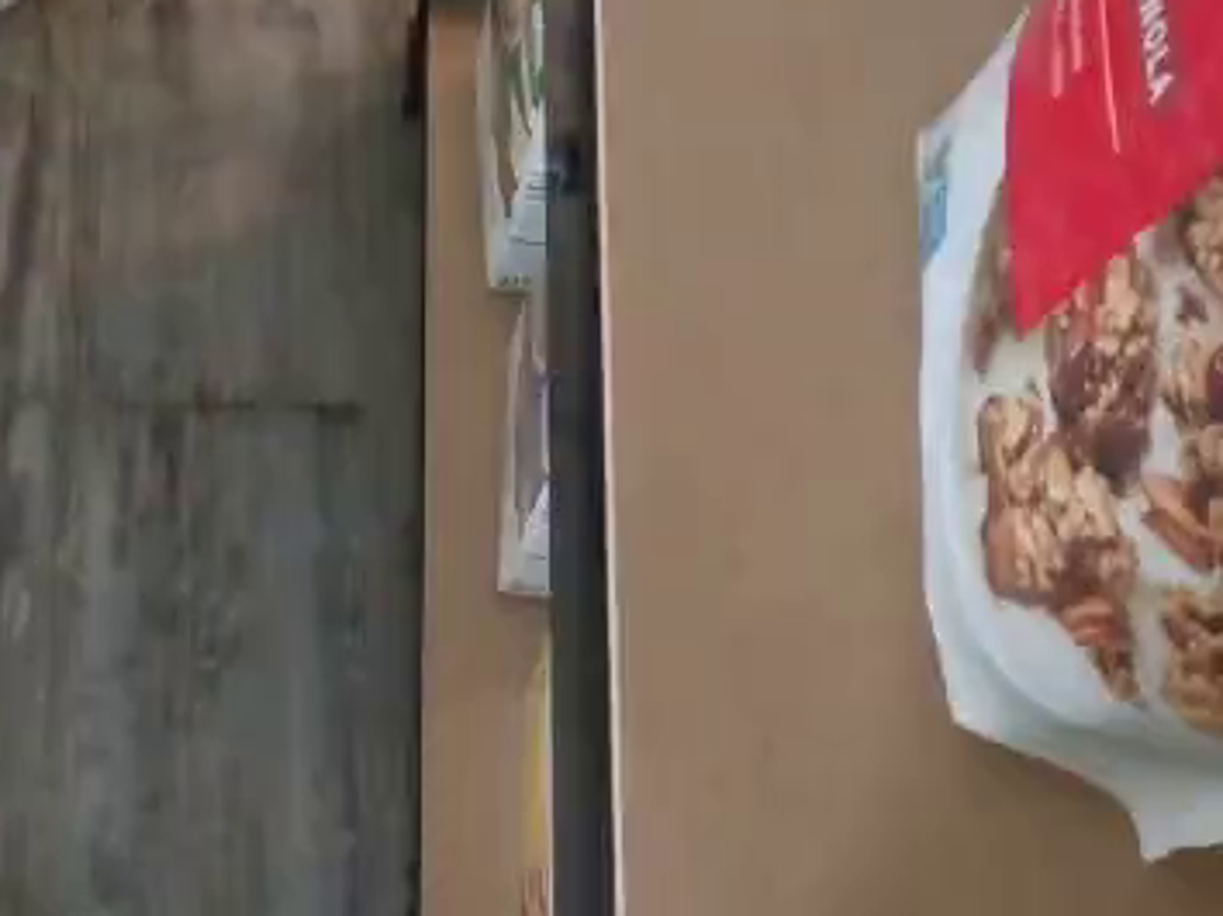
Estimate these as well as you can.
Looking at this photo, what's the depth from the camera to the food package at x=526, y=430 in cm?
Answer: Around 90.1 cm.
